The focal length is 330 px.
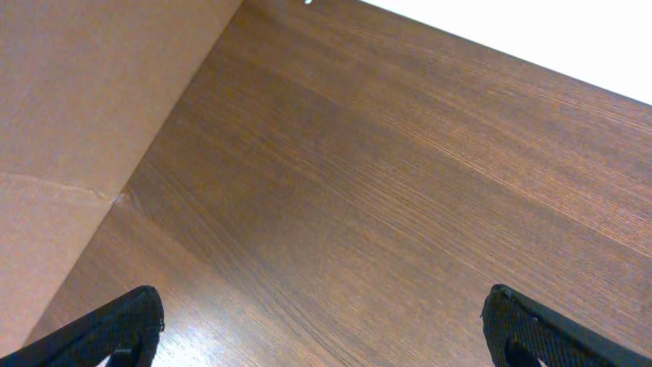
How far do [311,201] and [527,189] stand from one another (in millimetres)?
251

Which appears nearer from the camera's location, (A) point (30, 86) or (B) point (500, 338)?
(B) point (500, 338)

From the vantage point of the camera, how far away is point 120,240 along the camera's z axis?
0.494 metres

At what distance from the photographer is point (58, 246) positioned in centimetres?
47.3

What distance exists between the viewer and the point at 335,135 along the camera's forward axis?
0.438 m

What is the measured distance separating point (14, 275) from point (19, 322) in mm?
95

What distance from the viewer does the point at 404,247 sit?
0.386m

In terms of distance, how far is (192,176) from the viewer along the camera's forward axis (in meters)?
0.483

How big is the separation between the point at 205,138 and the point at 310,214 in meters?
0.204

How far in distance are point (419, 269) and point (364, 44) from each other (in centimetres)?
30.6

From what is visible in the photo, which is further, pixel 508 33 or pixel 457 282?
pixel 508 33

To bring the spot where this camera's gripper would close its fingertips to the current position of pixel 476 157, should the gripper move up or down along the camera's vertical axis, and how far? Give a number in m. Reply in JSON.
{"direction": "up", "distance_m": 0.065}

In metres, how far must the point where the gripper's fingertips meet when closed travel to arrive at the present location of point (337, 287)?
0.313

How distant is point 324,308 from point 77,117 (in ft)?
1.264

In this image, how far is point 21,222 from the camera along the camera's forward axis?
414mm

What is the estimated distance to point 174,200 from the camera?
19.01 inches

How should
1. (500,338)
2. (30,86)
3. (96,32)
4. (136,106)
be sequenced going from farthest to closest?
(136,106) → (96,32) → (30,86) → (500,338)

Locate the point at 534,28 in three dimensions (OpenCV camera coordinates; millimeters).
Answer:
(228, -172, 360)

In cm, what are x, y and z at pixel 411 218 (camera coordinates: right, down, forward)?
(9.9, 4.0, 39.0)

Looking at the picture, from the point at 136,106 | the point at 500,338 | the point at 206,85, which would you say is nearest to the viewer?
the point at 500,338

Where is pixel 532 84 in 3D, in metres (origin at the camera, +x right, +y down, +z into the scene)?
(0.242, -0.119, 0.387)

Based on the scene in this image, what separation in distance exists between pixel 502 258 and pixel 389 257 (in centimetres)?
12.1

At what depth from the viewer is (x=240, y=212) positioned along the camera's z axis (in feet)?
1.477

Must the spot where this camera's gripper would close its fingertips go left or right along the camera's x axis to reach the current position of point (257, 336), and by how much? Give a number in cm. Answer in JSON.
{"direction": "left", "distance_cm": 8.6}

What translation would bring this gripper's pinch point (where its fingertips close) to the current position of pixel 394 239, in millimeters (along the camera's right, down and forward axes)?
(81, 30, 295)

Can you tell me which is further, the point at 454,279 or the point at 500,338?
the point at 454,279

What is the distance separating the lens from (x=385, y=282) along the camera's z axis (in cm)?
38.2
